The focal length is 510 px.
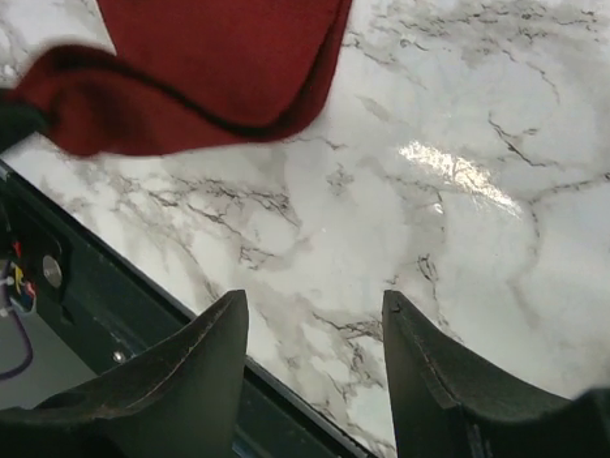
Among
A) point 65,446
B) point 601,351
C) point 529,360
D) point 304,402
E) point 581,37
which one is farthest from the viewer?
point 304,402

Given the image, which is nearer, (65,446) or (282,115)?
(65,446)

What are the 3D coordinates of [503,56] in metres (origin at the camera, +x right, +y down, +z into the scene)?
(0.078, -0.068, 0.196)

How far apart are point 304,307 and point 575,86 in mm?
180

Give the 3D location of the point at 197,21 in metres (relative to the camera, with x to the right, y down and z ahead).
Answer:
(-0.060, -0.116, 0.290)

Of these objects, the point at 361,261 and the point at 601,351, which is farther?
the point at 361,261

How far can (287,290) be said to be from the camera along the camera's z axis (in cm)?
30.1

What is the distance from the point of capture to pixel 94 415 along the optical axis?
2.58 inches

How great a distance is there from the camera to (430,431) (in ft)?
0.250

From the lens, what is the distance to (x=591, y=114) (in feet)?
0.596

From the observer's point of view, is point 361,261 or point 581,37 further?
point 361,261

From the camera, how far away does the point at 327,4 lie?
0.236 m

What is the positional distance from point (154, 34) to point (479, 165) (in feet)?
0.696

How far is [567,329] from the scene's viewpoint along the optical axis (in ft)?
0.675

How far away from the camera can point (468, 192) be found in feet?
0.717

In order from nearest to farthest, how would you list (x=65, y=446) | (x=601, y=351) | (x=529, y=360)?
(x=65, y=446), (x=601, y=351), (x=529, y=360)

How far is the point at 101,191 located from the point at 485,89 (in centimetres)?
30.2

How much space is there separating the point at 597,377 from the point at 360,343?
0.385 feet

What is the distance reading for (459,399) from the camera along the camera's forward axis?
7.1cm

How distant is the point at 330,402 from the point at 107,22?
27.6 cm

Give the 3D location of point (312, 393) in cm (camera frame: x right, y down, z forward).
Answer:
(0.5, 10.0, 31.0)

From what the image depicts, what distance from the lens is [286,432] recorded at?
1.107 ft

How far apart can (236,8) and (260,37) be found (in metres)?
0.021
